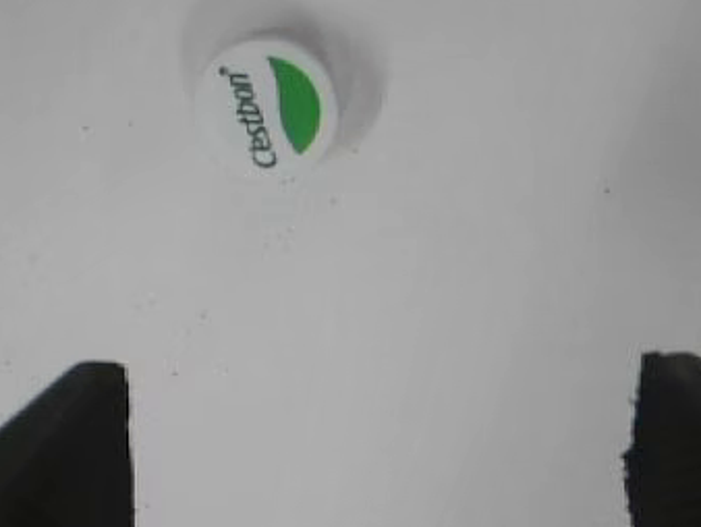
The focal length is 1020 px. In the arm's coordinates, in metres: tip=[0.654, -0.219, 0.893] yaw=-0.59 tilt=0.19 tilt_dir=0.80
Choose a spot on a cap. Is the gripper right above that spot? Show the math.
Cap: at (274, 104)
Spot straight below the gripper: (364, 224)
Error right in the picture: about -0.018 m
Error up in the picture: about 0.028 m
Picture right, in the arm's axes = (cos(yaw), sin(yaw)) = (cos(-0.59), sin(-0.59)) = (0.831, -0.556)
Picture up, in the arm's axes = (-sin(yaw), cos(yaw)) = (0.556, 0.831)
Move = error right * picture right + error up * picture up = -0.018 * (0.831, -0.556) + 0.028 * (0.556, 0.831) = (0.001, 0.033) m
Goal = tip + move = (0.654, -0.219) + (0.001, 0.033) = (0.655, -0.186) m
Distance to move = sqrt(0.001^2 + 0.033^2) = 0.033 m
Lined up (within 0.02 m)? 0.033 >= 0.02, so no
